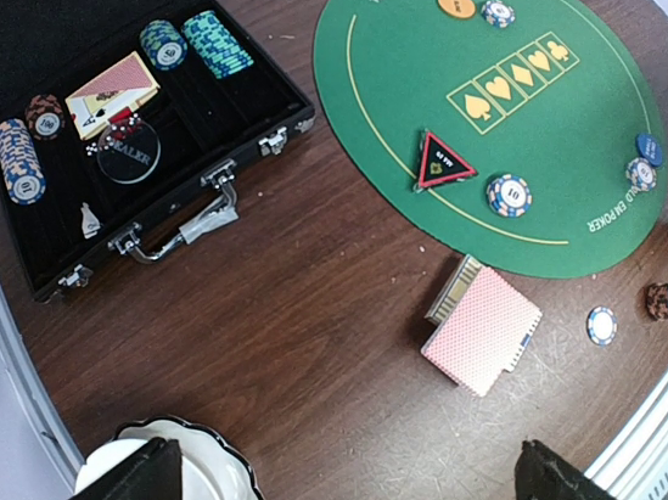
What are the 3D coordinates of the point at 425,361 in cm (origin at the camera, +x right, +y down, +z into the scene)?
(7.8, 9.6, 33.7)

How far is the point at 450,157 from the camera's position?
0.372 metres

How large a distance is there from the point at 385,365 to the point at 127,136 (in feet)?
1.010

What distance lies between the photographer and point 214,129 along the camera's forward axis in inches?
13.65

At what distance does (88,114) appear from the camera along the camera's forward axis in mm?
338

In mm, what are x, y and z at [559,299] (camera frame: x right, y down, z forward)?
(221, 48, 360)

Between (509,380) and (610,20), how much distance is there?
577 mm

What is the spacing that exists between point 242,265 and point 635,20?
733 millimetres

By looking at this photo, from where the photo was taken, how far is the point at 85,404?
30.5 centimetres

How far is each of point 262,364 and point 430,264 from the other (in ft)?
0.556

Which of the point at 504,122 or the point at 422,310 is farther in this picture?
the point at 504,122

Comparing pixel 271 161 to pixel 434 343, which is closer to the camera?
pixel 434 343

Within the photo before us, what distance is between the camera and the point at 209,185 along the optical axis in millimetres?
329

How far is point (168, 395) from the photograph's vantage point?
314mm

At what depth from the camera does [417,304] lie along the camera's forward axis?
34.9cm

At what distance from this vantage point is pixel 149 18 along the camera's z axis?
361 millimetres

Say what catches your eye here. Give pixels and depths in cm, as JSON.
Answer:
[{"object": "black hinged case", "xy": [65, 13], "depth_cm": 30.2}]
